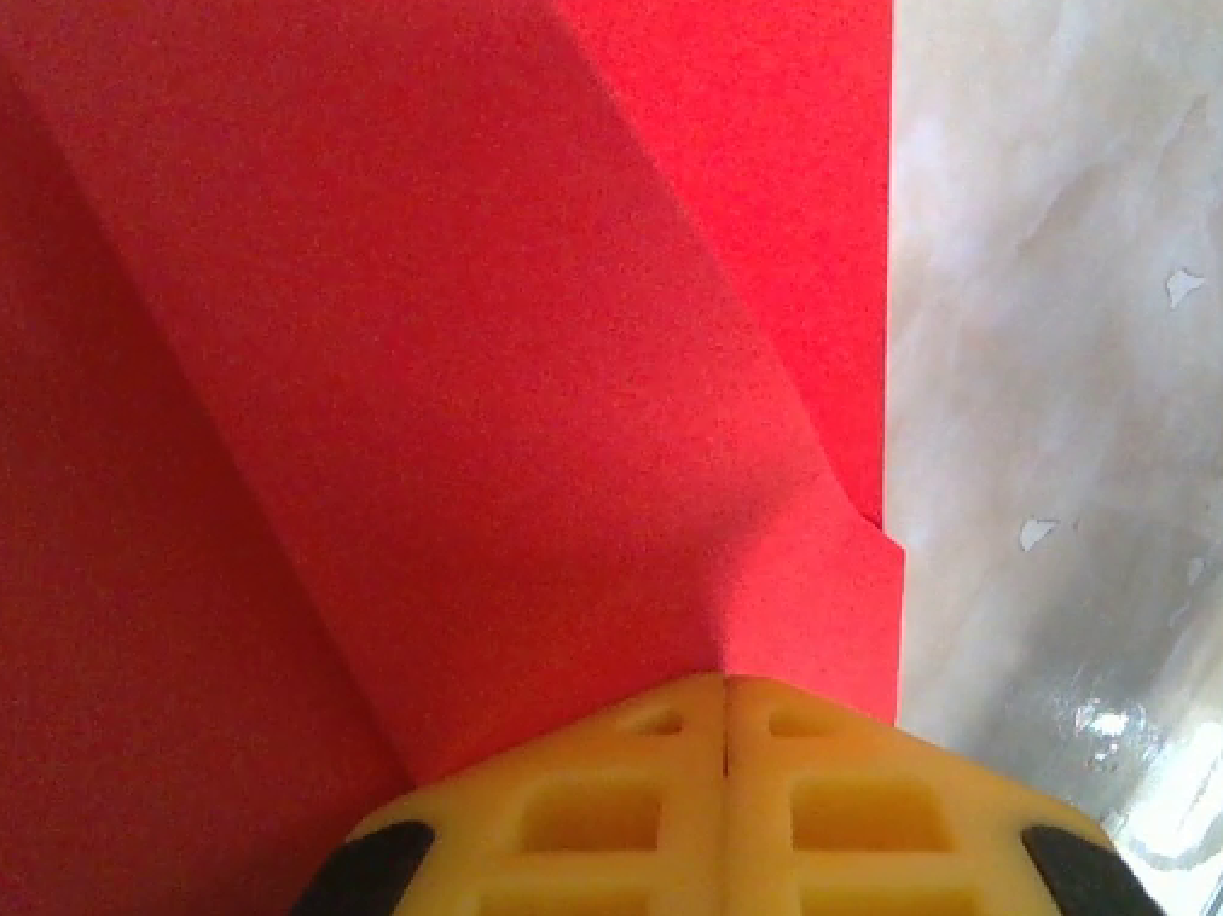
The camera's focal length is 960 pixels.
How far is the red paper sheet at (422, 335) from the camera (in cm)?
6.6
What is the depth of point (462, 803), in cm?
6.7
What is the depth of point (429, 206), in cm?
6.0
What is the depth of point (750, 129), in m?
0.079
